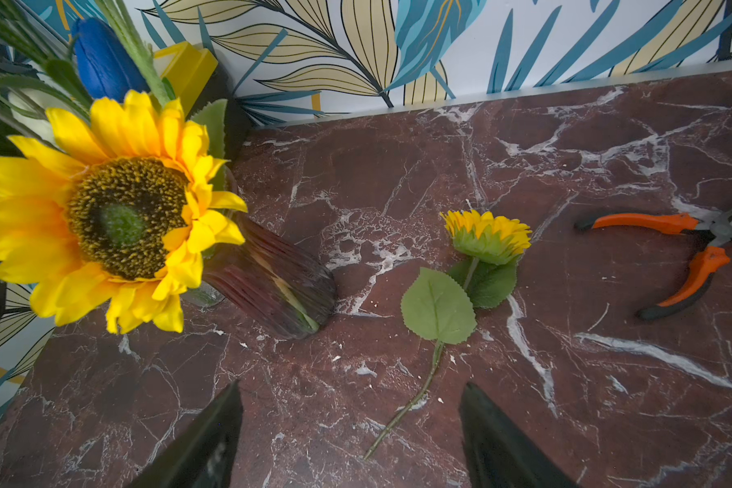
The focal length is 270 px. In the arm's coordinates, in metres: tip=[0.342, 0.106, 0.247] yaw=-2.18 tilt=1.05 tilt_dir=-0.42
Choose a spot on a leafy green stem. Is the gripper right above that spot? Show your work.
Leafy green stem: pixel (440, 344)
Going straight down, the gripper lands at: (419, 414)
Gap right in the picture ≈ 0.031 m
Gap up in the picture ≈ 0.061 m
Picture right, in the arm's axes = (cos(yaw), sin(yaw)) = (cos(-2.18), sin(-2.18)) = (-0.572, -0.820)
Picture up, in the arm's axes = (-sin(yaw), cos(yaw)) = (0.820, -0.572)
Move = gap right * picture right + gap up * picture up = 0.031 * (-0.572, -0.820) + 0.061 * (0.820, -0.572) = (0.032, -0.060) m
Target = tip + move = (0.342, 0.106) + (0.032, -0.060) = (0.374, 0.046) m
Distance to move = sqrt(0.032^2 + (-0.060)^2) = 0.068 m
Lined up (within 0.02 m)? 0.068 >= 0.02, so no
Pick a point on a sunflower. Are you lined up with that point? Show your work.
Sunflower: pixel (99, 222)
Going straight down, the gripper lands at: (419, 414)
Gap right in the picture ≈ -0.105 m
Gap up in the picture ≈ 0.063 m
Picture right, in the arm's axes = (cos(yaw), sin(yaw)) = (cos(-2.18), sin(-2.18)) = (-0.572, -0.820)
Picture up, in the arm's axes = (-sin(yaw), cos(yaw)) = (0.820, -0.572)
Move = gap right * picture right + gap up * picture up = -0.105 * (-0.572, -0.820) + 0.063 * (0.820, -0.572) = (0.112, 0.050) m
Target = tip + move = (0.342, 0.106) + (0.112, 0.050) = (0.454, 0.156) m
Distance to move = sqrt(0.112^2 + 0.050^2) = 0.123 m
Lined up (within 0.02 m)? 0.123 >= 0.02, so no
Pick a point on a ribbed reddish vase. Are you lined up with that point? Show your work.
Ribbed reddish vase: pixel (266, 275)
Going straight down, the gripper lands at: (419, 414)
Gap right in the picture ≈ -0.117 m
Gap up in the picture ≈ 0.104 m
Picture right, in the arm's axes = (cos(yaw), sin(yaw)) = (cos(-2.18), sin(-2.18)) = (-0.572, -0.820)
Picture up, in the arm's axes = (-sin(yaw), cos(yaw)) = (0.820, -0.572)
Move = gap right * picture right + gap up * picture up = -0.117 * (-0.572, -0.820) + 0.104 * (0.820, -0.572) = (0.152, 0.036) m
Target = tip + move = (0.342, 0.106) + (0.152, 0.036) = (0.494, 0.142) m
Distance to move = sqrt(0.152^2 + 0.036^2) = 0.156 m
Lined up (within 0.02 m)? 0.156 >= 0.02, so no
